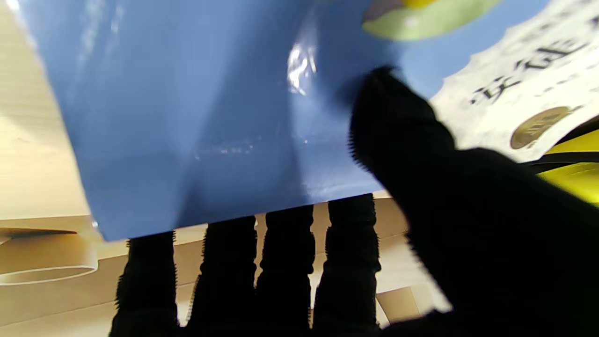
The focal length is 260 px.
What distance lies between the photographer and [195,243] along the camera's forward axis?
0.417 meters

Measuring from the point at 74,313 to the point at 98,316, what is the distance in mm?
32

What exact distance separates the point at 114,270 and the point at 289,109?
423mm

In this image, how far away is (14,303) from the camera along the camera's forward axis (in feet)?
1.078

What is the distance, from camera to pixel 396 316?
1.530 feet

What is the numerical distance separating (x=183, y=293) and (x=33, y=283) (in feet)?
0.647

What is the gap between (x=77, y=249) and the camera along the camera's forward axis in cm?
36.1

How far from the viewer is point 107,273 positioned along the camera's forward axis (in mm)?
375

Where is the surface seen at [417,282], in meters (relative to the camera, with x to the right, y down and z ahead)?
(0.255, 0.227, 0.503)

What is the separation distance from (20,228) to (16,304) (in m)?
0.103

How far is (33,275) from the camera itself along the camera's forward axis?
343mm

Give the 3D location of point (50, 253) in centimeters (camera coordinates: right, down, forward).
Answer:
(-33.2, 11.9, 35.1)

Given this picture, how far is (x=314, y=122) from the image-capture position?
102 millimetres

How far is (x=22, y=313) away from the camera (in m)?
0.330

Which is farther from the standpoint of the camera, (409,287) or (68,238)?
(409,287)

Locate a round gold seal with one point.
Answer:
(538, 128)

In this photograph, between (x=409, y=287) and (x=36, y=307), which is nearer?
(x=36, y=307)
